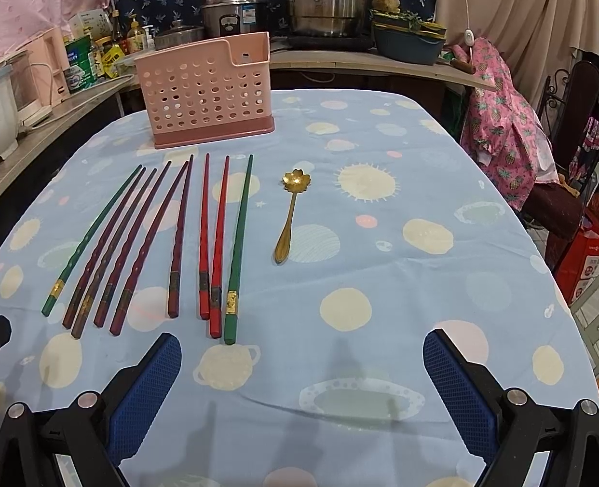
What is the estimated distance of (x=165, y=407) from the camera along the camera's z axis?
0.155 m

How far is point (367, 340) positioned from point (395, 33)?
0.877m

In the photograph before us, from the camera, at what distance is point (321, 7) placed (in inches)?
28.20

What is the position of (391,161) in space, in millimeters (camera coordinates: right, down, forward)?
(111, -100, 343)

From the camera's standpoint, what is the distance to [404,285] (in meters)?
0.215

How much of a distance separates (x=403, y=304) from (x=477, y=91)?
95.0 centimetres

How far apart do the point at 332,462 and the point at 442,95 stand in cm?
102.4

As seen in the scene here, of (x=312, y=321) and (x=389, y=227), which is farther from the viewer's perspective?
(x=389, y=227)

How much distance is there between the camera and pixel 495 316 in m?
0.189

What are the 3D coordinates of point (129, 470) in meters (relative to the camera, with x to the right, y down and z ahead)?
(-0.105, 0.138, 0.121)

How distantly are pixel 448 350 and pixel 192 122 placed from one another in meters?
0.420

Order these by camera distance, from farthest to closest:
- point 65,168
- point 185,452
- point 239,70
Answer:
point 65,168 > point 239,70 > point 185,452

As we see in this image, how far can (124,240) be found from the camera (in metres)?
0.266

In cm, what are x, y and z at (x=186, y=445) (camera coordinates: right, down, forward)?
(-6.7, 11.9, 13.8)

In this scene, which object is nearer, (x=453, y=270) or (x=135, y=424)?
(x=135, y=424)

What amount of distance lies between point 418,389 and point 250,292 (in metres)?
0.137

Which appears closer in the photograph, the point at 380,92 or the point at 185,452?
the point at 185,452

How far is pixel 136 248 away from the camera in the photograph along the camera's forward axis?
0.840ft

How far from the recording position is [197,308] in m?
0.210

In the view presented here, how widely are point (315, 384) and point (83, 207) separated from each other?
0.351 meters

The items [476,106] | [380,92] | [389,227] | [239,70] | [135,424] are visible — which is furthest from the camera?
[476,106]

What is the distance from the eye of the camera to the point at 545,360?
0.156m

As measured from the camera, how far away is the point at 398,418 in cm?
14.7
